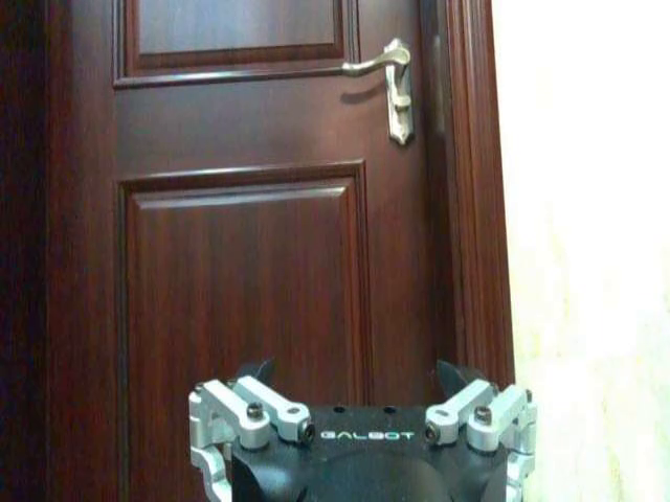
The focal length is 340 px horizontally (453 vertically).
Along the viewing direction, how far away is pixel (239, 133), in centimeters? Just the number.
60.9
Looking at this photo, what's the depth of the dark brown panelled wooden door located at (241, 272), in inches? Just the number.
23.5
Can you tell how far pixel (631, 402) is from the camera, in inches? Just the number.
19.7
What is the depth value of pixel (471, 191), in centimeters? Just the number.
50.5
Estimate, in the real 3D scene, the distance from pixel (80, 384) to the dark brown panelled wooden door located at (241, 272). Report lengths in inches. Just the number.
12.2
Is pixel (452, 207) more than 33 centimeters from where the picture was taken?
yep
